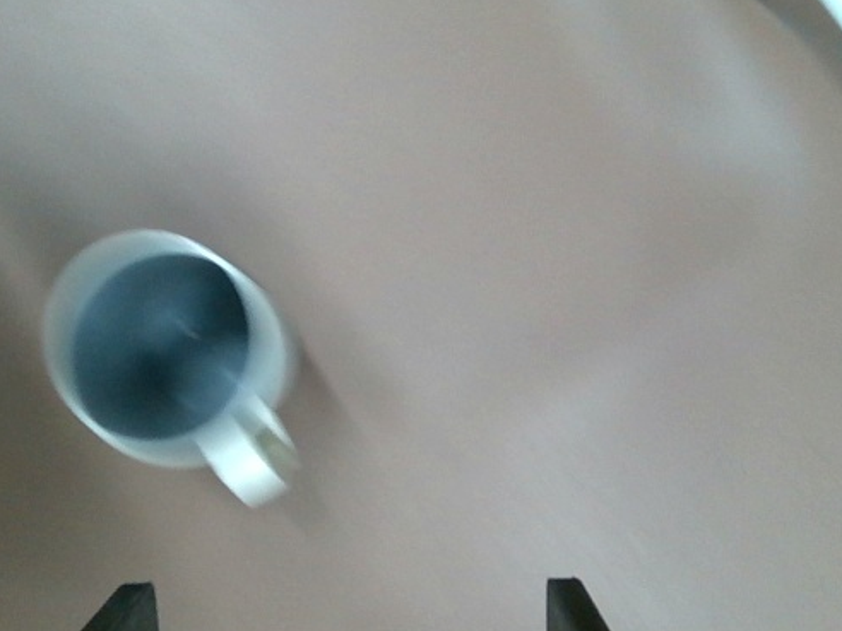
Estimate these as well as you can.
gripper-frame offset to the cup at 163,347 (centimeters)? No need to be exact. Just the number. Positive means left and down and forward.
(10, -4, 17)
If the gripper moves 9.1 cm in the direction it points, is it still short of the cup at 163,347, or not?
Yes
